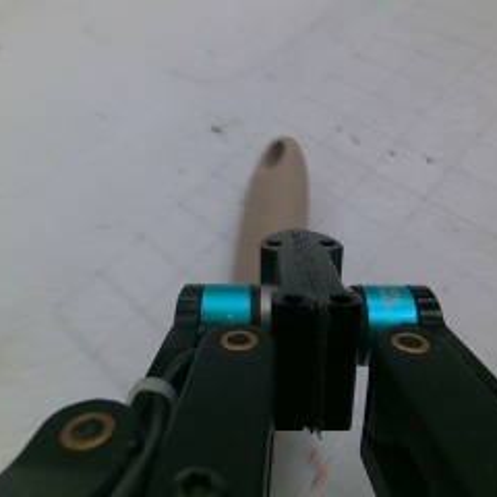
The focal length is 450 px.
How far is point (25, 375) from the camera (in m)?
0.140
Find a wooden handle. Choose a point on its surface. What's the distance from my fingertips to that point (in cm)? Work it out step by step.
Where the fingertips would meet: at (291, 278), depth ≈ 11.4 cm
Wooden handle: at (276, 212), depth ≈ 16.0 cm
Ahead = object depth - fingertip depth = 16.0 - 11.4 = 4.6 cm
Right of the fingertips ≈ -0.1 cm
Down from the fingertips ≈ -2.0 cm
Total distance = √(ahead² + right² + down²) = √(4.6² + (-0.1)² + (-2.0)²) = 5.0 cm
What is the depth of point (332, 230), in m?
0.162
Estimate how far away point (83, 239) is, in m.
0.169
